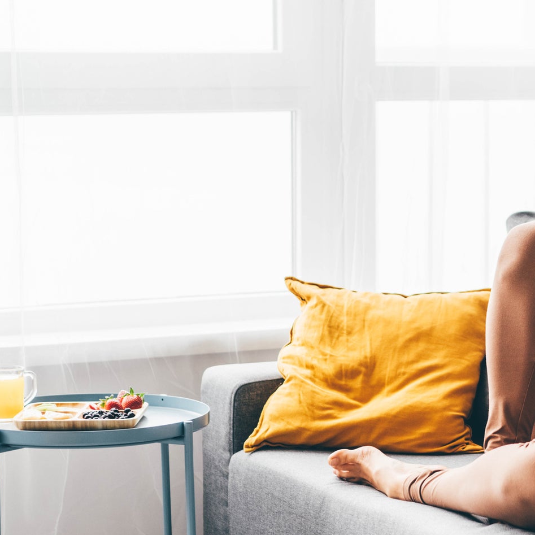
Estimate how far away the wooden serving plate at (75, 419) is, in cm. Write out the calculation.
Edges: (15, 416), (143, 415)
Physical span ≈ 22.0 cm
Span in the image = √((143 - 15)² + (416 - 415)²) = 128 px
Focal length ≈ 1200 px
Depth = focal length × physical span / span in the image = 1200 × 22.0 / 128 = 206.2 cm
